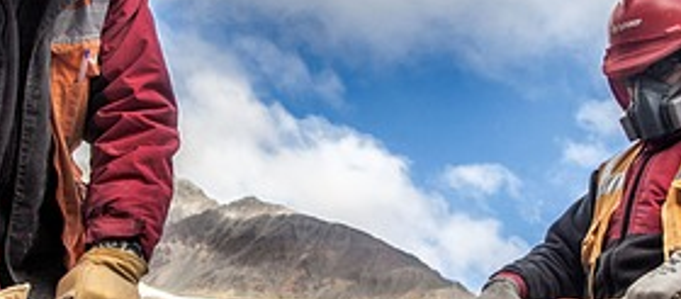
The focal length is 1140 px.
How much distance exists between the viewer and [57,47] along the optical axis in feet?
7.44

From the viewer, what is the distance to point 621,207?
10.2 feet

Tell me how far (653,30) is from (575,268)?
2.56 ft

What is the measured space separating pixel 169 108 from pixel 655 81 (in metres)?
1.46

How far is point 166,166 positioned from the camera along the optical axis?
2.37m

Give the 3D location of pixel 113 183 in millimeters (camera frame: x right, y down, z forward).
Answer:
(-458, 70, 2304)

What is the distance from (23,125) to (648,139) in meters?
1.76

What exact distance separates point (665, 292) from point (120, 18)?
1311 millimetres

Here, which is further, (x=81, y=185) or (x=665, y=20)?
(x=665, y=20)

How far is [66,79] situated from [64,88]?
2cm

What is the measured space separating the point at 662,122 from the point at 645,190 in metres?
0.20

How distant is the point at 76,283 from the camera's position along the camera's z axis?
202 cm

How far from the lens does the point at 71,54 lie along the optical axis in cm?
228

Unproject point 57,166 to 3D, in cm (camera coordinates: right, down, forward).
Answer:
(-55, 3, 223)

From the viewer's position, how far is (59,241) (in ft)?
7.41

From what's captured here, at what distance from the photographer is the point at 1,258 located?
7.15 ft

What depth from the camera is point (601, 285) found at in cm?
301

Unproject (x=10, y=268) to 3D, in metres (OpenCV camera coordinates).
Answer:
(-0.63, 0.23, 2.17)

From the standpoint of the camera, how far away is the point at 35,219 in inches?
86.9
